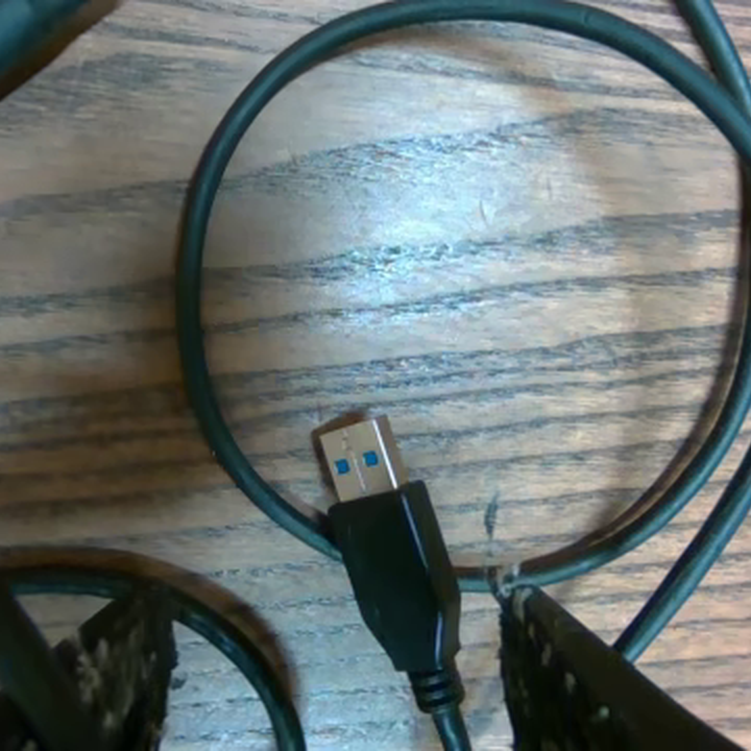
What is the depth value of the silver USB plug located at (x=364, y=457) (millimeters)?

116 millimeters

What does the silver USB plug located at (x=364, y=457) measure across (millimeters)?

12 millimeters

